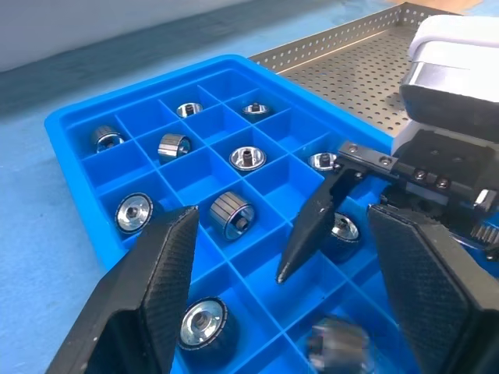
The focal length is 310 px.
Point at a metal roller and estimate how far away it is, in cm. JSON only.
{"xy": [231, 213], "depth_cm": 23.3}
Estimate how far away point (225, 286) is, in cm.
21.1
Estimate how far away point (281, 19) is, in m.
0.639
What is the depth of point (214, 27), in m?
0.615
